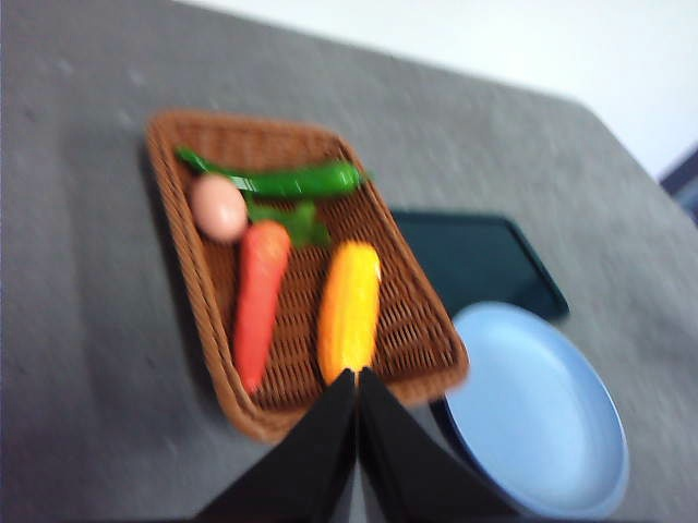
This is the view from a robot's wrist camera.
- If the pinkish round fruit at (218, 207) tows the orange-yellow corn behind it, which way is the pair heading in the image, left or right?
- Left
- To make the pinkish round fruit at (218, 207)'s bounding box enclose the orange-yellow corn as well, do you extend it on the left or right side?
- Right
